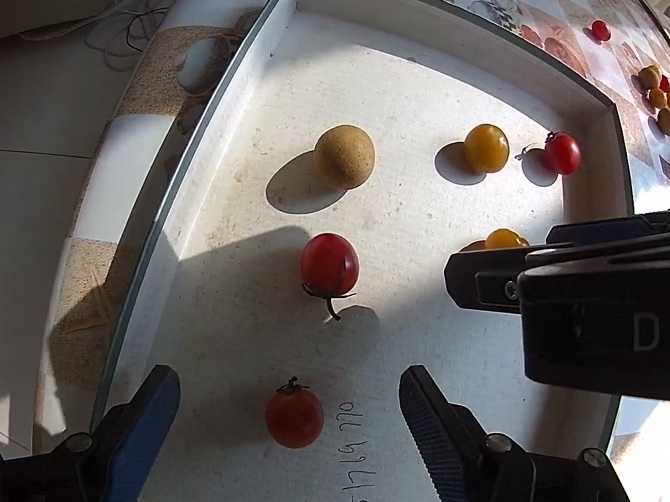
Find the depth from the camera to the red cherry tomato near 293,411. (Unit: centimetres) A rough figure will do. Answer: 12 cm
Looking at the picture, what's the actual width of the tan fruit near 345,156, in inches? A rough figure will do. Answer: 1 in
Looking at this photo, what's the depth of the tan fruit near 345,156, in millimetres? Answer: 128 mm
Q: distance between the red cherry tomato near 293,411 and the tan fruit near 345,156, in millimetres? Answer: 94 mm
